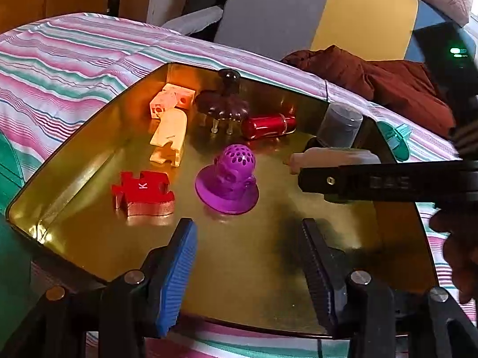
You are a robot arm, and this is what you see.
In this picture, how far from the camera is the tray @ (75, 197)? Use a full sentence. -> The distance between the lens and the tray @ (75, 197) is 18.5 cm.
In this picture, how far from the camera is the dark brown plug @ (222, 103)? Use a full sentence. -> The distance between the lens and the dark brown plug @ (222, 103) is 28.8 cm.
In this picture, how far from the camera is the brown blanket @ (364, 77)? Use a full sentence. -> The distance between the lens and the brown blanket @ (364, 77) is 55.8 cm.
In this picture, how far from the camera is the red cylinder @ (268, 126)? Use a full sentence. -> The distance between the lens and the red cylinder @ (268, 126) is 30.5 cm.
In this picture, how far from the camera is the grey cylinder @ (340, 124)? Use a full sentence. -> The distance between the lens and the grey cylinder @ (340, 124) is 27.7 cm.
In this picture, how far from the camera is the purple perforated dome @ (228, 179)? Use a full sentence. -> The distance between the lens and the purple perforated dome @ (228, 179) is 21.2 cm.
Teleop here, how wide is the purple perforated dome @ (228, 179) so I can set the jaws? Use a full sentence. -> To grasp the purple perforated dome @ (228, 179), the gripper must open about 5.2 cm.
